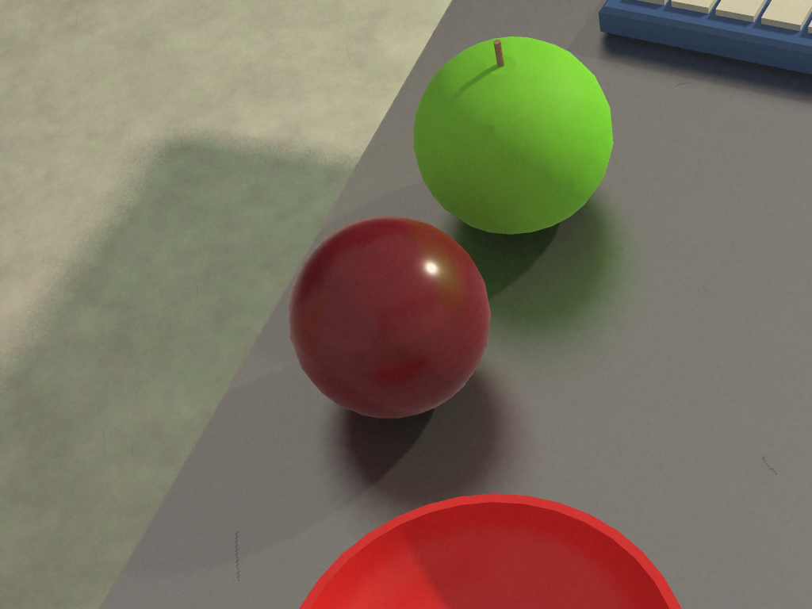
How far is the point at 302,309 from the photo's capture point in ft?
1.499

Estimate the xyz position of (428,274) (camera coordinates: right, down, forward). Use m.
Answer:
(0.007, -0.009, 0.448)

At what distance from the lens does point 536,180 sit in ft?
1.620

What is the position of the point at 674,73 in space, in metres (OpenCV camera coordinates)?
(0.108, -0.093, 0.581)

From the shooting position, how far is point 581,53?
0.600 m

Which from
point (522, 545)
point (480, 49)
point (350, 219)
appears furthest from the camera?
point (350, 219)

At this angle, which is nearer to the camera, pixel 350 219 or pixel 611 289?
pixel 611 289

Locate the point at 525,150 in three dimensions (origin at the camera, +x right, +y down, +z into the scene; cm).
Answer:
(4.1, -5.2, 48.9)

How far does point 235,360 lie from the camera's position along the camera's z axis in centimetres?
142.8

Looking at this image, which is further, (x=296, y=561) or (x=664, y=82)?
(x=664, y=82)

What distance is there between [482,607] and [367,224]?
0.412ft

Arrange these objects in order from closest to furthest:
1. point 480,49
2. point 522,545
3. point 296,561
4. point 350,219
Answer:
point 522,545 → point 296,561 → point 480,49 → point 350,219

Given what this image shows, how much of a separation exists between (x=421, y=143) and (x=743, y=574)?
186 mm

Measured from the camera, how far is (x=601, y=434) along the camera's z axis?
1.543ft

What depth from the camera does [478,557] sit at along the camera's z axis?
433mm

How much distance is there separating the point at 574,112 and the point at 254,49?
131.4 centimetres

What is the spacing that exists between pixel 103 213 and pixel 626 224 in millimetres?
1160

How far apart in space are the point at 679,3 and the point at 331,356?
0.235m

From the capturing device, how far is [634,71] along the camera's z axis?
586mm

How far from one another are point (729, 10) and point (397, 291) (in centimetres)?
21.8

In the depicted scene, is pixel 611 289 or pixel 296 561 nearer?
pixel 296 561

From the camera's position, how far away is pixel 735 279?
1.653ft

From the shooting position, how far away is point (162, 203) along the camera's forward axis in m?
1.603
